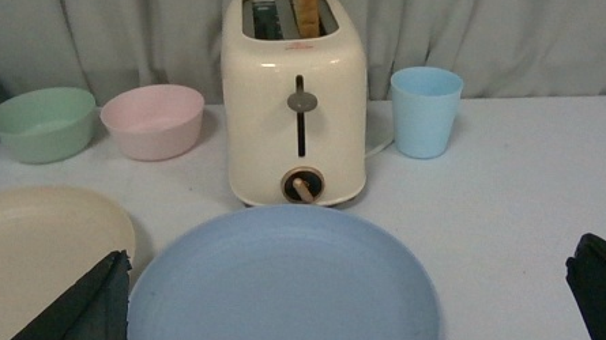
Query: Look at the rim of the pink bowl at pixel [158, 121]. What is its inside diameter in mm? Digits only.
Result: 110
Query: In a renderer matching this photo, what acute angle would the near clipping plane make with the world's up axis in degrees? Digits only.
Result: 34
